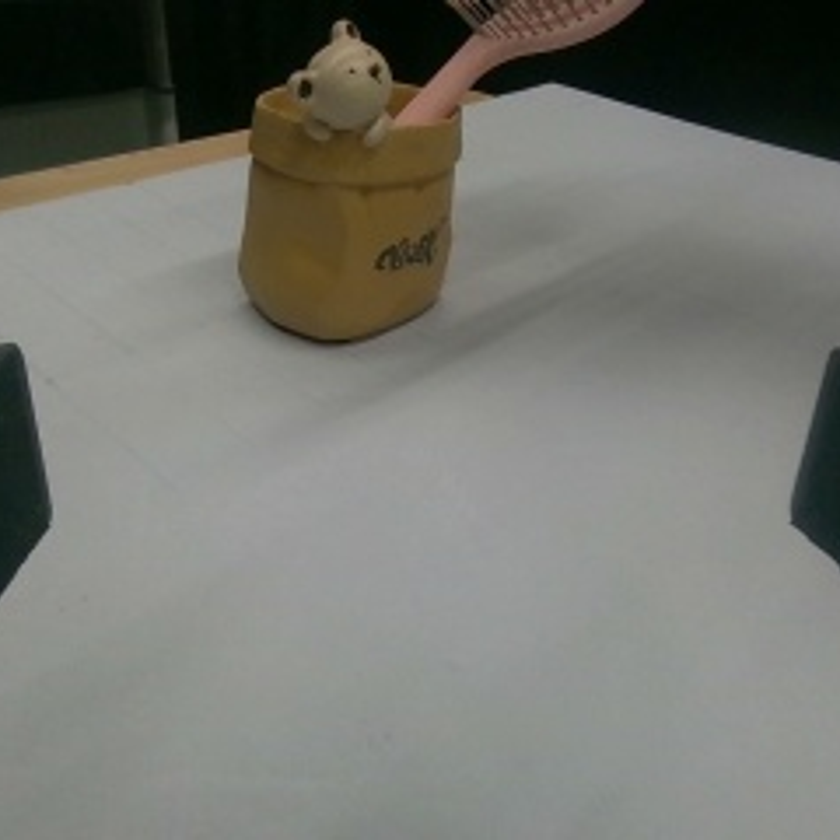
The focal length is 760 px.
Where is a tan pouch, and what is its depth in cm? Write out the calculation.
Pixel: (348, 232)
Endpoints: (246, 208), (448, 229)
Size in pixels = √((448 - 246)² + (229 - 208)²) = 203 px
Actual size ≈ 7.5 cm
Distance from the camera = focal length · actual size / size in pixels = 760 · 7.5 / 203 = 28.1 cm
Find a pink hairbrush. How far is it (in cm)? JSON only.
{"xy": [502, 43], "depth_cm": 27.7}
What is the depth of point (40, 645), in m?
0.171
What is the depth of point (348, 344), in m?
0.286
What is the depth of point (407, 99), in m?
0.292
